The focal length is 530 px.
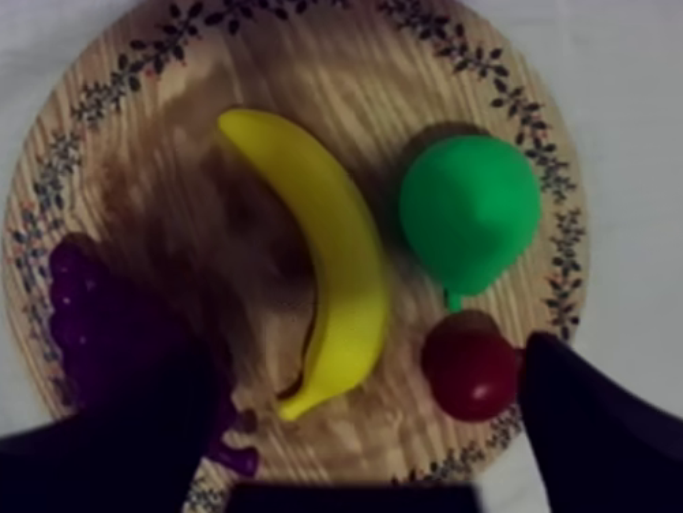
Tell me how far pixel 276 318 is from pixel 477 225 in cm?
10.6

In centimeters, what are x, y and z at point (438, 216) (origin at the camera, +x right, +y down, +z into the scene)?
(4.1, -1.7, 22.0)

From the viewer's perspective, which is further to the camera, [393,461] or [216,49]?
[393,461]

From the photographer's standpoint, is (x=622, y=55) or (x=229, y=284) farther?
(x=622, y=55)

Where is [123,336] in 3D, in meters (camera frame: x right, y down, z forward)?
(-0.089, 0.032, 0.201)

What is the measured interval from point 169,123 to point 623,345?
0.994 feet

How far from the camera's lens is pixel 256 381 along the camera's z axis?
0.259m

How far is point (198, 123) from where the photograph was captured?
9.05 inches

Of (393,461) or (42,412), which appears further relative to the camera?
(393,461)

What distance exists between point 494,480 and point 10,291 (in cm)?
29.8

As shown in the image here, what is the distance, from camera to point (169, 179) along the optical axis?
23.3 centimetres

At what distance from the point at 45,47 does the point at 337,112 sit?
145 millimetres

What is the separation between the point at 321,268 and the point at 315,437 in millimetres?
100

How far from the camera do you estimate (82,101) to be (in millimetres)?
210

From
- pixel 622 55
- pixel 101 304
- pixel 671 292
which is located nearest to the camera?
pixel 101 304

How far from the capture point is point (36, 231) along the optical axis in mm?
214

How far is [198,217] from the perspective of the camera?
0.238 metres

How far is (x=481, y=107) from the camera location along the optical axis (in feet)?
0.833

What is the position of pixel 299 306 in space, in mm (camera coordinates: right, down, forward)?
(-21, 24, 258)

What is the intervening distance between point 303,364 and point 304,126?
0.114m

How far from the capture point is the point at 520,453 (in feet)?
1.011

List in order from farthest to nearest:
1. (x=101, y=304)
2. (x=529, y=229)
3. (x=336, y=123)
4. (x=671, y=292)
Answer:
(x=671, y=292) → (x=336, y=123) → (x=529, y=229) → (x=101, y=304)

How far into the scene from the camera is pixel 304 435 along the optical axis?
0.269m
